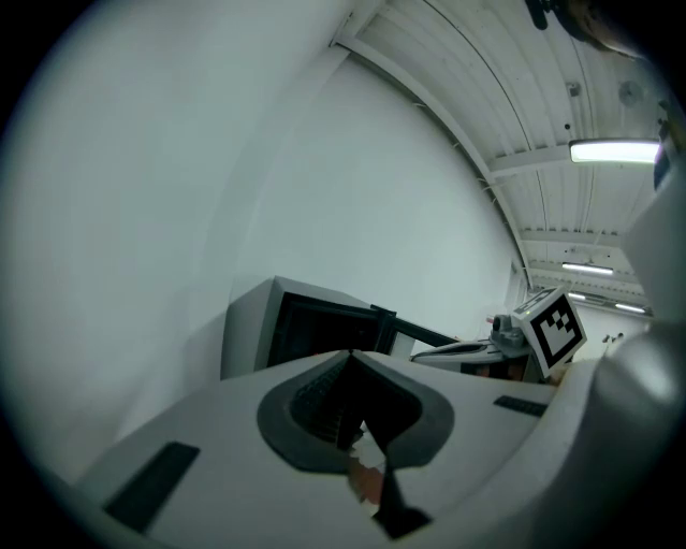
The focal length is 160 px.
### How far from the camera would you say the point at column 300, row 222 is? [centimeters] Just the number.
72.1

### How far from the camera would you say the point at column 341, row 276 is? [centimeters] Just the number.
84.4

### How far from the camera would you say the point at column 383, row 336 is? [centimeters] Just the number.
53.0

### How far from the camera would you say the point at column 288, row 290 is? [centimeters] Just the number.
42.1

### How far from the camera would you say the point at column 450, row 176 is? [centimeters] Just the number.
118.3

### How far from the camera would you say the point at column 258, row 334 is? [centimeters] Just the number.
69.1

